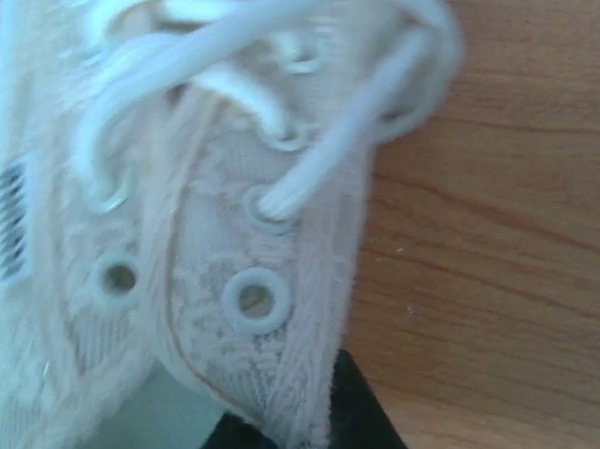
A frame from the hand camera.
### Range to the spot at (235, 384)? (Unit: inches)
3 inches

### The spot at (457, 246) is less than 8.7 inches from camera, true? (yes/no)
Yes

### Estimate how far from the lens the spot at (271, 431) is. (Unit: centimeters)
6 centimeters

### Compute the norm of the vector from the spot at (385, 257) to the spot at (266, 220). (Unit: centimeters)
6 centimeters

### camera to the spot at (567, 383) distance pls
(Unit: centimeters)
13 centimeters

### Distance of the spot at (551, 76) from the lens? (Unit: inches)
5 inches

